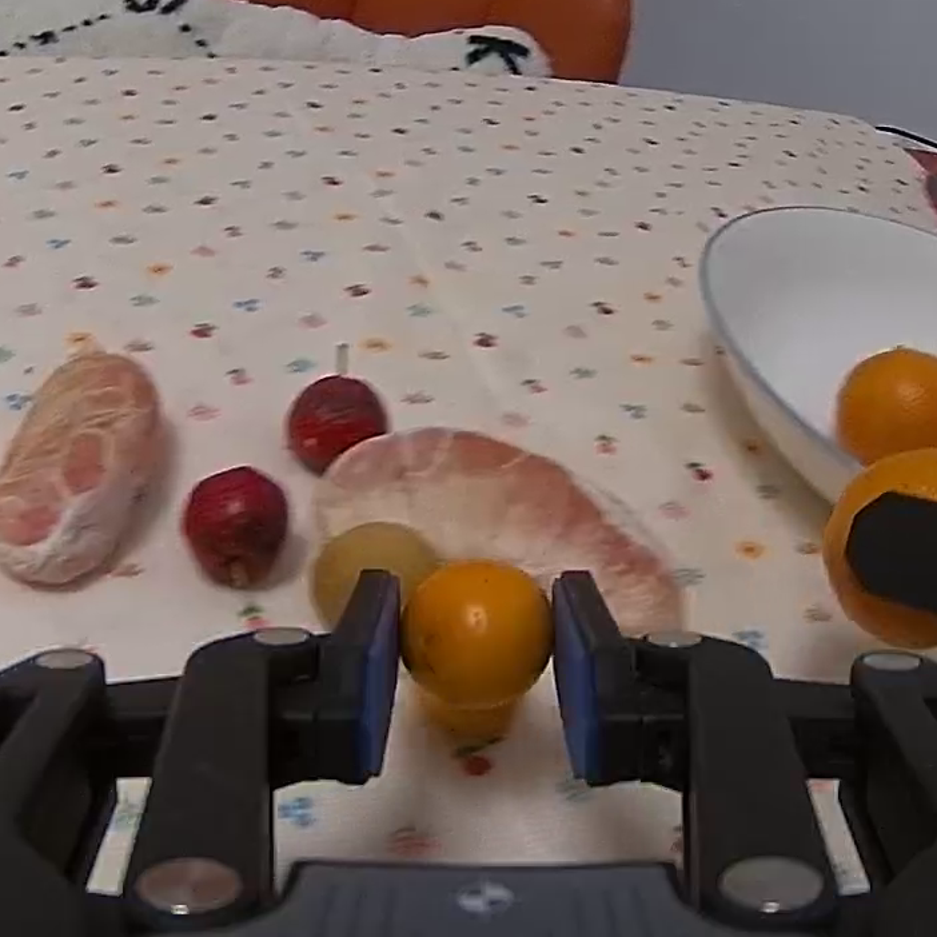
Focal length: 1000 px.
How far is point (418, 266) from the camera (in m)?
0.35
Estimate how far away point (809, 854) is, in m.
0.06
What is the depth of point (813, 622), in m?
0.24
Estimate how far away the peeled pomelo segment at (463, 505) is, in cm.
23.7
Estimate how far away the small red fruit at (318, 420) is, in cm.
25.0
